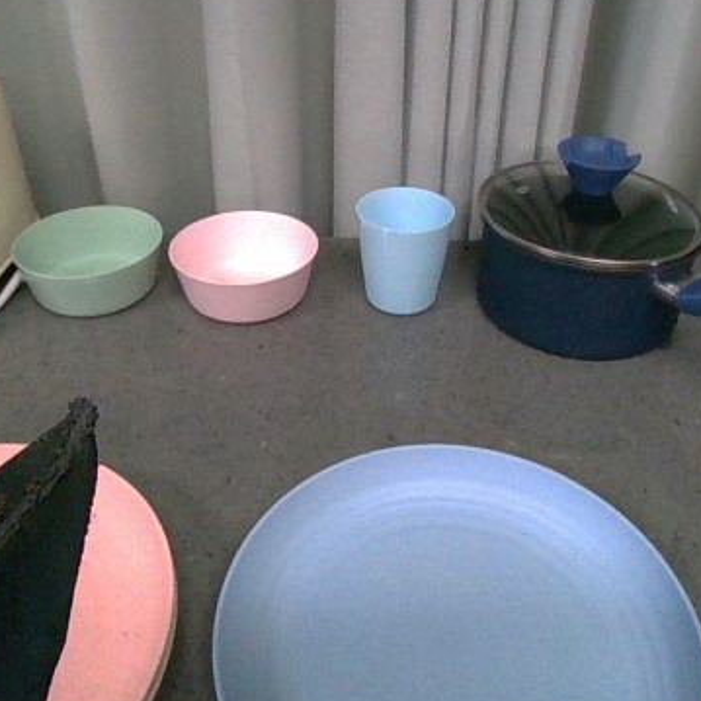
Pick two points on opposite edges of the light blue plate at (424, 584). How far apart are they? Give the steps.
Physical size ≈ 21.7 cm
Edge pixels: (225, 583), (678, 583)
Apparent size = 678 - 225 = 453 px
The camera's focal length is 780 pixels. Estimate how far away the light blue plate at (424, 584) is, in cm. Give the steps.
Depth = focal length * physical size / apparent size = 780 * 21.7 / 453 = 37.4 cm
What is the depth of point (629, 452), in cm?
48.7
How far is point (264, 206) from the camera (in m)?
0.697
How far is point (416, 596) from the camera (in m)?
0.390
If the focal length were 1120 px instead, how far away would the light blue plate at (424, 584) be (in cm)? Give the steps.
Depth = focal length * physical size / apparent size = 1120 * 21.7 / 453 = 53.7 cm
